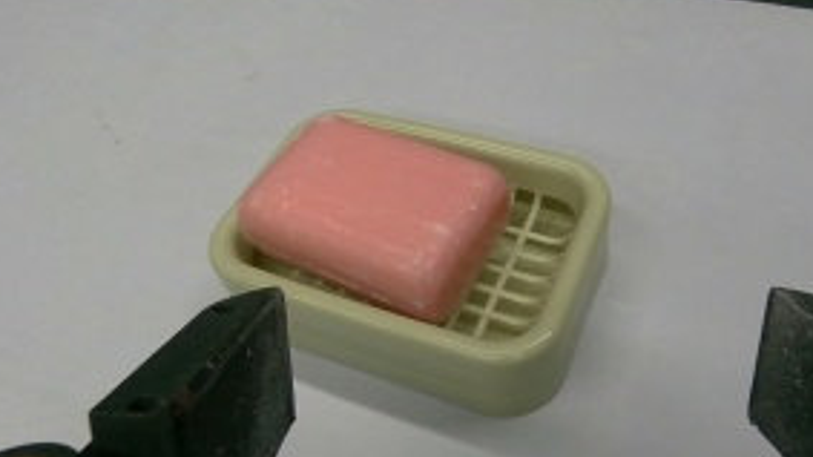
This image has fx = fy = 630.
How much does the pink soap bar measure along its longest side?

approx. 7.6 centimeters

